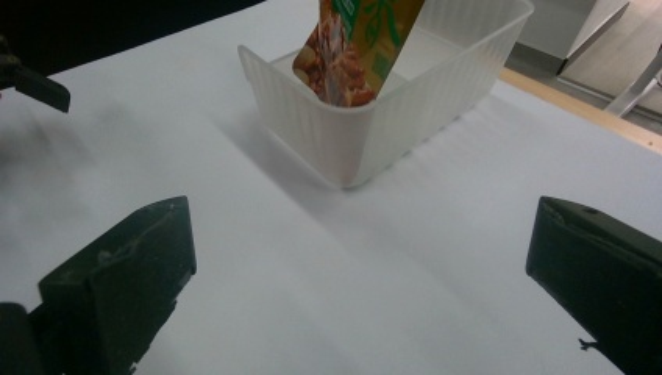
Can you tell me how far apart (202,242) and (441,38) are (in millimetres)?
328

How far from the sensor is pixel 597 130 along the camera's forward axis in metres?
0.32

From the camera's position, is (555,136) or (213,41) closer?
(555,136)

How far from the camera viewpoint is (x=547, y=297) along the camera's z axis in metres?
0.22

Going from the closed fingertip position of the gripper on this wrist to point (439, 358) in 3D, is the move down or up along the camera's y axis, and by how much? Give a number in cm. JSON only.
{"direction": "down", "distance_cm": 9.5}

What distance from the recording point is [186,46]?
440mm

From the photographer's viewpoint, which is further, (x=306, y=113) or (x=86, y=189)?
(x=86, y=189)

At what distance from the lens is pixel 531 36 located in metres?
1.51

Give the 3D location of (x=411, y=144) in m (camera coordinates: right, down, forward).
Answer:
(0.071, -0.037, 0.297)

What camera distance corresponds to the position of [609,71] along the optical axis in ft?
5.01

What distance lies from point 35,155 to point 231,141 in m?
0.18

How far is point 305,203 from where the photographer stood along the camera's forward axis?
0.900ft

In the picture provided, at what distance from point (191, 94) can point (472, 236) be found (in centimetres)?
31.7

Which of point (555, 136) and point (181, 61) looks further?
point (181, 61)

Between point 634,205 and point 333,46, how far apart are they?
269 millimetres

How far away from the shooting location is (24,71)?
28.0 centimetres

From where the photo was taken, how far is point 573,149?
308 mm

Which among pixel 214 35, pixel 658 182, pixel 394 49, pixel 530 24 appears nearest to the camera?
pixel 394 49

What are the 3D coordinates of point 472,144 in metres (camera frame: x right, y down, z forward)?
(0.131, -0.039, 0.313)

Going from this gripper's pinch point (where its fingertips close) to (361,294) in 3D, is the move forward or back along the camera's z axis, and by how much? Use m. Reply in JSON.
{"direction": "forward", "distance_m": 0.114}

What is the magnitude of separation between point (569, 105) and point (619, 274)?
1.289 feet

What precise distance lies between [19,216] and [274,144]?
21.4 cm

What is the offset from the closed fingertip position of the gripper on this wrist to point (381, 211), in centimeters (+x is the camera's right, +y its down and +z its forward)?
(3.2, 1.3, 15.6)

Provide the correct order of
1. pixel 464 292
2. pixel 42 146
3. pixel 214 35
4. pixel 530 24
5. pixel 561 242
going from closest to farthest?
1. pixel 561 242
2. pixel 464 292
3. pixel 42 146
4. pixel 214 35
5. pixel 530 24

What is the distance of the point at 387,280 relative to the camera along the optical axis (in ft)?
0.76

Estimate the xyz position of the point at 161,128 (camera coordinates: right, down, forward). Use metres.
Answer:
(-0.168, -0.058, 0.337)

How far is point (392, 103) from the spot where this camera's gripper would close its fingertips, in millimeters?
131
